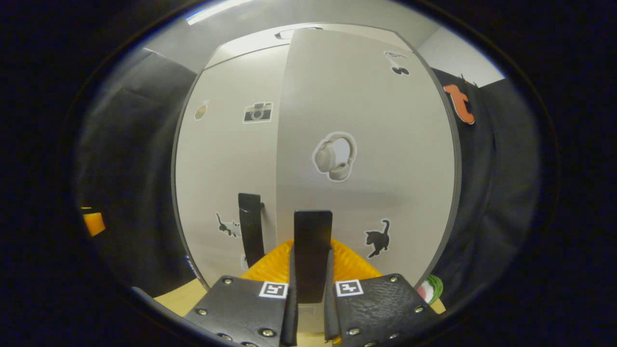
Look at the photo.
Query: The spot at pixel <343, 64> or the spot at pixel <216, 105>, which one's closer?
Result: The spot at pixel <343, 64> is the nearer one.
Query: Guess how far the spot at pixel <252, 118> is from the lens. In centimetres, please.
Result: Close to 21.1 cm.
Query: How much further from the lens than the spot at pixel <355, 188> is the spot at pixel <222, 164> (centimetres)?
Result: Close to 5.9 cm.
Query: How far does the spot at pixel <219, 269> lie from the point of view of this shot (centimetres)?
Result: 23.6 cm, roughly.
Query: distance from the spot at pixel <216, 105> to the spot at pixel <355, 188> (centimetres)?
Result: Straight line: 28.6 cm.
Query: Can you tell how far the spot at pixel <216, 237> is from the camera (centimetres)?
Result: It's roughly 22.5 cm from the lens.
